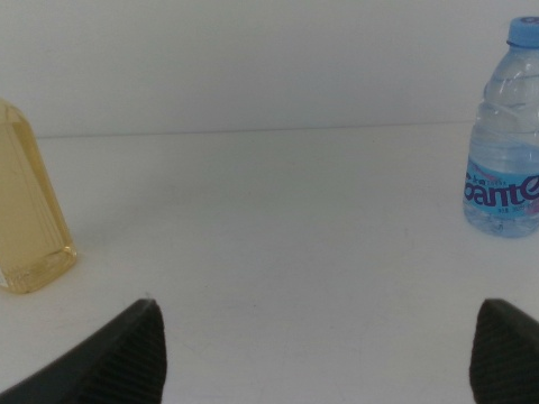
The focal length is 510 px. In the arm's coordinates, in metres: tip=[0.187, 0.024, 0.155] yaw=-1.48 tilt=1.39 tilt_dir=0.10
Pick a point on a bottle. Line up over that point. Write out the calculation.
Bottle: at (518, 130)
Going straight down, the gripper lands: below the picture
Gap right in the picture: about 0.151 m
Gap up in the picture: about 0.255 m
Picture right, in the arm's axes = (cos(yaw), sin(yaw)) = (cos(-1.48), sin(-1.48)) = (0.091, -0.996)
Picture up, in the arm's axes = (-sin(yaw), cos(yaw)) = (0.996, 0.091)
Move = gap right * picture right + gap up * picture up = 0.151 * (0.091, -0.996) + 0.255 * (0.996, 0.091) = (0.268, -0.127) m
New position = tip + move = (0.187, 0.024) + (0.268, -0.127) = (0.455, -0.103) m
Distance to move = sqrt(0.268^2 + (-0.127)^2) = 0.297 m
Already lined up (within 0.02 m)? 0.297 >= 0.02, so no
